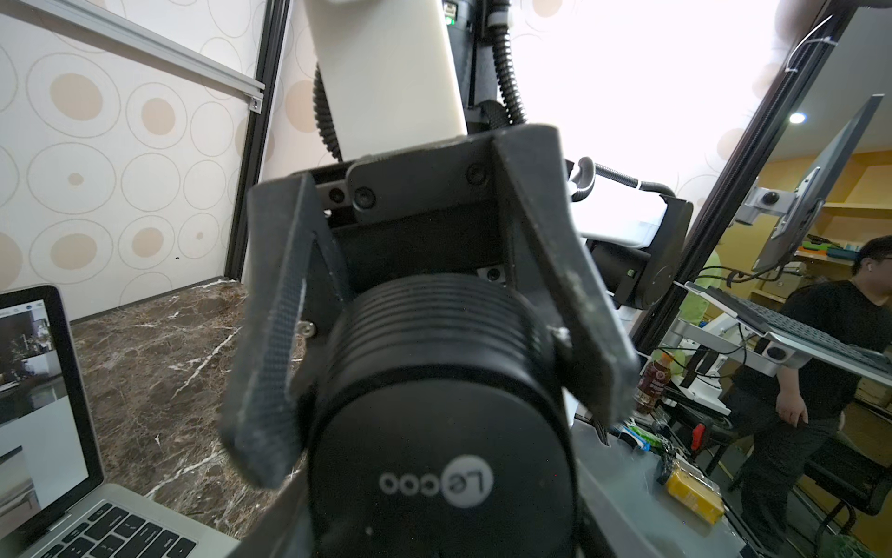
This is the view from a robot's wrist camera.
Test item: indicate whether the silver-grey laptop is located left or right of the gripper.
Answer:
left
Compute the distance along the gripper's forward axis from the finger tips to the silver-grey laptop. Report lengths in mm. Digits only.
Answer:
115
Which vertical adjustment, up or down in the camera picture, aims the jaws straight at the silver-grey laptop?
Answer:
down
